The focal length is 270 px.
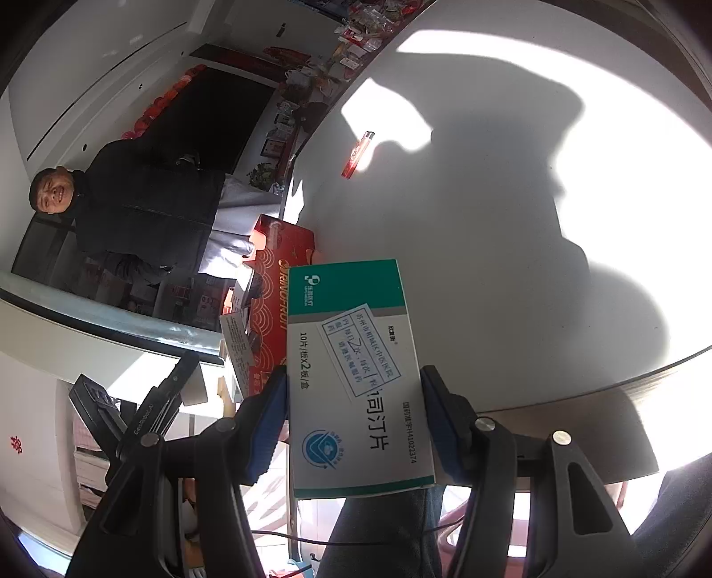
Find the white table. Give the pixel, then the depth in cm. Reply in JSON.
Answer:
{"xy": [467, 223], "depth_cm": 17.1}

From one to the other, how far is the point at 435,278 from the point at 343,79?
3.614m

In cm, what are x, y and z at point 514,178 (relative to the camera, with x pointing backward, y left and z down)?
(-14.2, -10.2, -7.7)

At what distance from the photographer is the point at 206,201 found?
70.7 centimetres

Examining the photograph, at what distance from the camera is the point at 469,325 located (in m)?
0.156

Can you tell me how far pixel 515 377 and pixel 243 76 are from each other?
160.29 inches

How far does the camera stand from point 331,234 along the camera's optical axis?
1.156ft

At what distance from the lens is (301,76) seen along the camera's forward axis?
2729 millimetres

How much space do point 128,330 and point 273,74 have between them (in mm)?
3857

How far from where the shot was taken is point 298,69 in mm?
2697

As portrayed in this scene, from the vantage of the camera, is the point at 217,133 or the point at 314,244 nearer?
the point at 314,244

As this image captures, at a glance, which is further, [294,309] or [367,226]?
[367,226]

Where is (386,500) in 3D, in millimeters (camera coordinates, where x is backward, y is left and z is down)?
(-265, -38, 245)

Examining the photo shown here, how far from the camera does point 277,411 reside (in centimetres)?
9.8

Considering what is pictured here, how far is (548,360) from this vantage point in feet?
0.359

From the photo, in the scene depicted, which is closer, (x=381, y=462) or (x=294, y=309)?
(x=381, y=462)

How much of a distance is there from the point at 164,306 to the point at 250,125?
2089 mm

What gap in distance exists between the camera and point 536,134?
5.00 inches
